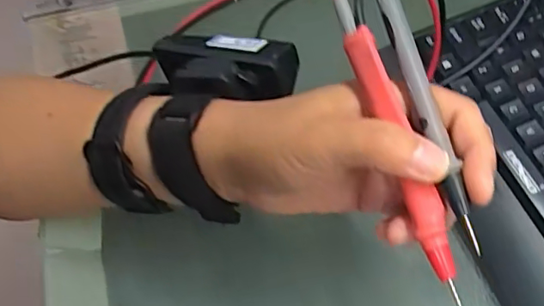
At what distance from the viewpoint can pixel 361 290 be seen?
1.066 ft

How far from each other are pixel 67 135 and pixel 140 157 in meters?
0.047

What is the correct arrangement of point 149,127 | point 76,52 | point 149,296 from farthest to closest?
point 76,52 → point 149,296 → point 149,127

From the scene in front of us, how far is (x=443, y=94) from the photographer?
9.02 inches

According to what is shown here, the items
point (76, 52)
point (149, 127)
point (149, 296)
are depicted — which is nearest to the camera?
point (149, 127)

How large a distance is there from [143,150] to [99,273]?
9.8 centimetres

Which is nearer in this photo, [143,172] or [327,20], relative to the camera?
[143,172]

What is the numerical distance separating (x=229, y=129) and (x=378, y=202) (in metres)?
0.081

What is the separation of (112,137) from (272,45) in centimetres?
9.1

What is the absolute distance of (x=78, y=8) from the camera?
1.602ft

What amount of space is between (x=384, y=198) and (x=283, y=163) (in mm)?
63

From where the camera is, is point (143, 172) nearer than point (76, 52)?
Yes

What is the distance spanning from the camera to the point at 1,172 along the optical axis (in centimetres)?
34.6

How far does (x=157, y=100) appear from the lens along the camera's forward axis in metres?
0.303

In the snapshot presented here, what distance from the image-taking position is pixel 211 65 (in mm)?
295

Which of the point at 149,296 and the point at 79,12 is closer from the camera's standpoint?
the point at 149,296

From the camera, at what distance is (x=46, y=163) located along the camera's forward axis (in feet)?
1.099

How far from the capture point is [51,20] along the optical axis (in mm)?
480

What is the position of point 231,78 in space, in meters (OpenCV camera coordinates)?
(-0.018, -0.037, 0.286)

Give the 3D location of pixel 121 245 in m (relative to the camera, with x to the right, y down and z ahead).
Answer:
(-0.082, 0.053, 0.349)

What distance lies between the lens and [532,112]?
32.7 cm

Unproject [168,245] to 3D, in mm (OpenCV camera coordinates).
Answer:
(-57, 55, 352)

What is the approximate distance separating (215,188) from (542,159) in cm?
18.8
